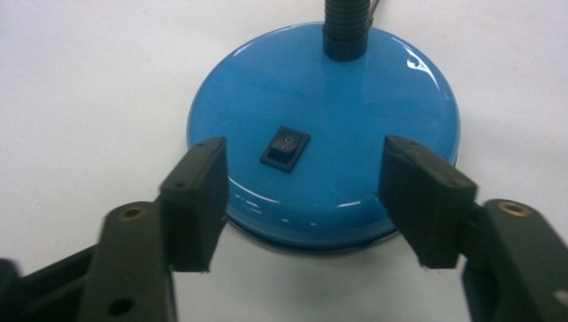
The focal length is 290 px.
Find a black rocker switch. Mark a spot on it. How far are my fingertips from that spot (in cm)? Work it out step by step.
Where the fingertips would meet: pixel (306, 177), depth ≈ 11.2 cm
Black rocker switch: pixel (280, 154), depth ≈ 12.8 cm
Forward = object depth - fingertip depth = 12.8 - 11.2 = 1.6 cm
Right of the fingertips ≈ -1.0 cm
Down from the fingertips ≈ -0.9 cm
Total distance = sqrt(forward^2 + right^2 + down^2) = sqrt(1.6^2 + (-1.0)^2 + (-0.9)^2) = 2.1 cm
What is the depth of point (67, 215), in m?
0.16
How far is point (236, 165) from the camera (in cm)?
13.2
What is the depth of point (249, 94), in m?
0.15
